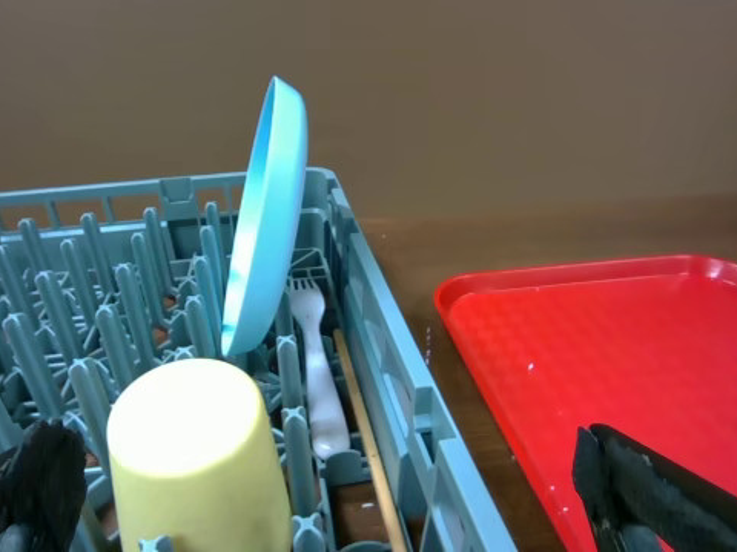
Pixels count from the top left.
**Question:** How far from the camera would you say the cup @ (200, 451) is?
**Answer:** 16.5 cm

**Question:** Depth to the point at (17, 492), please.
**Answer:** 7.2 cm

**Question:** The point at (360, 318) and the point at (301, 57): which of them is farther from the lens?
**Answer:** The point at (301, 57)

